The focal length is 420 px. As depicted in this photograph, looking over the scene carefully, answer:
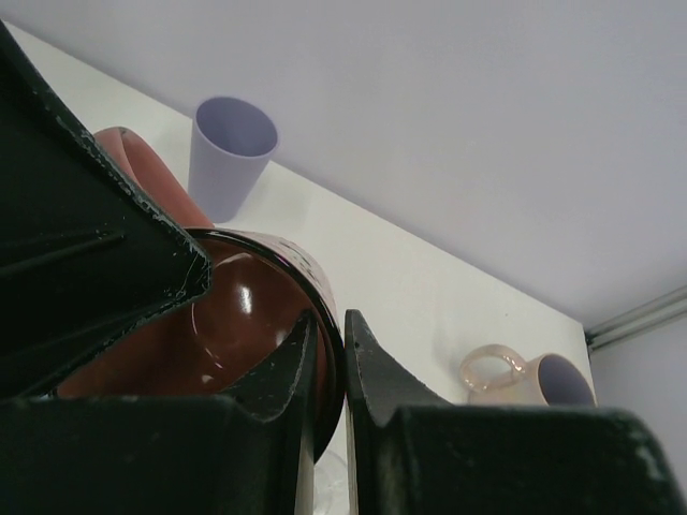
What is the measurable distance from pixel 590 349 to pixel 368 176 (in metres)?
0.511

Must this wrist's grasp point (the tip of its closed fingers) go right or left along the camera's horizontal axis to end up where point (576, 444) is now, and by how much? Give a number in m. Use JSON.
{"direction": "right", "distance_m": 0.022}

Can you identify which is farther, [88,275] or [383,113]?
[383,113]

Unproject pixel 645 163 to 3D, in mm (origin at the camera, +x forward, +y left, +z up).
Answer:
(498, -362, 117)

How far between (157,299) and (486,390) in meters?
0.474

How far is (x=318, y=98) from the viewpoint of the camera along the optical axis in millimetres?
520

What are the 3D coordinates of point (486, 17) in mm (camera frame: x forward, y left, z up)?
(418, -144, 244)

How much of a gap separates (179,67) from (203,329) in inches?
18.07

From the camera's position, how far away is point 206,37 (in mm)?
488

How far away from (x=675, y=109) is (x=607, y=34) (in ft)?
0.398

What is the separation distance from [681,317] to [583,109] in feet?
1.285

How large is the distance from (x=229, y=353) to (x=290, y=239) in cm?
35.8

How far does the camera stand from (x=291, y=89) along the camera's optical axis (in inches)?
20.41

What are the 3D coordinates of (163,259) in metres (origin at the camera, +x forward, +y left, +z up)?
(0.103, 0.044, 0.000)

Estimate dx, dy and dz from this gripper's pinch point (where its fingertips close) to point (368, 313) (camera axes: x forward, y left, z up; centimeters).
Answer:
(38.3, -3.6, -4.6)

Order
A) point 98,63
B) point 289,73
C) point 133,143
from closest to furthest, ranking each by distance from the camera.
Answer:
point 133,143 → point 289,73 → point 98,63

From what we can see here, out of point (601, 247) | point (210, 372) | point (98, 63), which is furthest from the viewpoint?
point (601, 247)

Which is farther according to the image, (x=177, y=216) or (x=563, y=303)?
(x=563, y=303)

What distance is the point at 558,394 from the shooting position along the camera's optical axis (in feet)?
1.535

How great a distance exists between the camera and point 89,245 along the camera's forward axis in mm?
84

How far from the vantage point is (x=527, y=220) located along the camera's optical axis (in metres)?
0.597

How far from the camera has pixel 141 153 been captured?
0.513 feet

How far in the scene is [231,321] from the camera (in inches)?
7.47

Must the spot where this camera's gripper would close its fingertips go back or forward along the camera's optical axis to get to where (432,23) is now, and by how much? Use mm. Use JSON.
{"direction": "forward", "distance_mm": 282}

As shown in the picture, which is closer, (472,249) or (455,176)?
(455,176)

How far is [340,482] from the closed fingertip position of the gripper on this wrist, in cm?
30.6

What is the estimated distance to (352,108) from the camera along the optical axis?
52.2cm
